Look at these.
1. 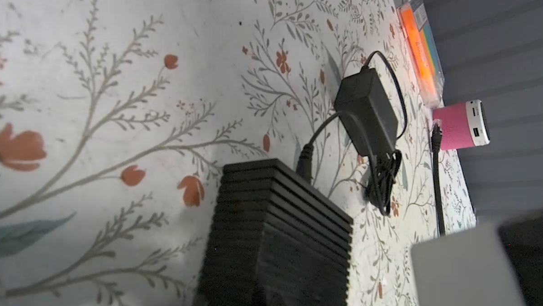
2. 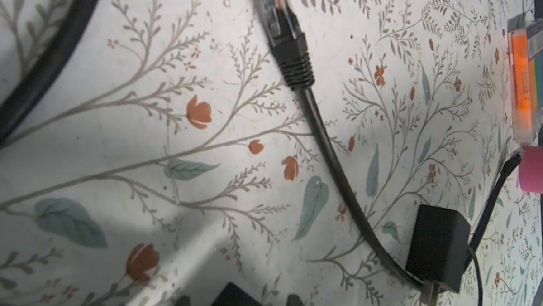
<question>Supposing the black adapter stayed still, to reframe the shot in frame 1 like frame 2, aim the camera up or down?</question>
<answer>up</answer>
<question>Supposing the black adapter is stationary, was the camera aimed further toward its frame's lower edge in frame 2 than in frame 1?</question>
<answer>no</answer>
